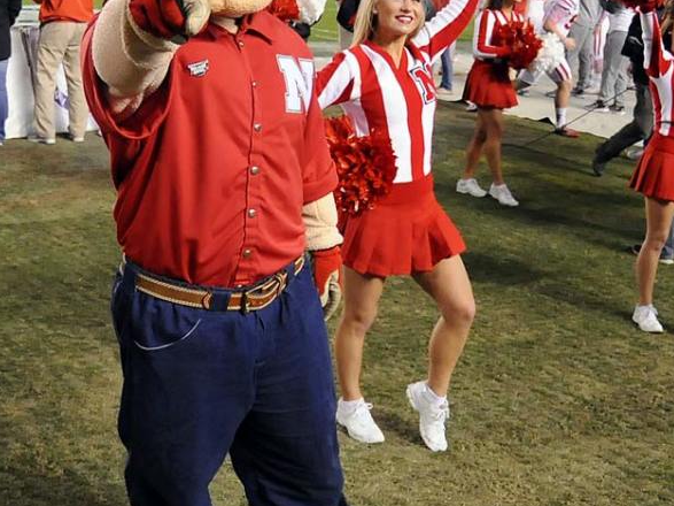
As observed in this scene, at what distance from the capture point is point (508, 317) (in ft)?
19.7

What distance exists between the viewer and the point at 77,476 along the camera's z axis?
4052 mm

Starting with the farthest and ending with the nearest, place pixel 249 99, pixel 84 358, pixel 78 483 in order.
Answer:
pixel 84 358, pixel 78 483, pixel 249 99

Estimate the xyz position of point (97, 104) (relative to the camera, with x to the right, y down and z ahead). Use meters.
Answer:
(-0.52, -0.32, 2.54)

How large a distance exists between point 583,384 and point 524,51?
301cm

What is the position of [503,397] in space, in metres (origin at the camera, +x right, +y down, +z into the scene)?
(0.67, 0.59, 5.00)

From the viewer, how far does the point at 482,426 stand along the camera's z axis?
4.70 metres

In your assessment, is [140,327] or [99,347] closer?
[140,327]

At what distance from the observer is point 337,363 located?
15.0ft

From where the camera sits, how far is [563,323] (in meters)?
6.00

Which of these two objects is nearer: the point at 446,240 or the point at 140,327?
the point at 140,327

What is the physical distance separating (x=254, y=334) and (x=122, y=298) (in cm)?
35

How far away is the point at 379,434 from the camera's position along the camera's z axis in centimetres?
449

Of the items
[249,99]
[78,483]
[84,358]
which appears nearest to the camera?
[249,99]

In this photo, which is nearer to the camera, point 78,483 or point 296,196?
point 296,196

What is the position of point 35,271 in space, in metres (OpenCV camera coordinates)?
(-1.60, 0.10, 6.21)

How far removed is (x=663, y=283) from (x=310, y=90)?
14.2 ft

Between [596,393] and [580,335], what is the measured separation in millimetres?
748

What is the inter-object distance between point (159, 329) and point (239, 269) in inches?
9.5

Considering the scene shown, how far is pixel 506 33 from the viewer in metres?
7.71

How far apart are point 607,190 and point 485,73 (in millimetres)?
1381

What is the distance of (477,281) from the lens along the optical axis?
6.58 meters

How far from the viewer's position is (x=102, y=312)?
5.71 metres
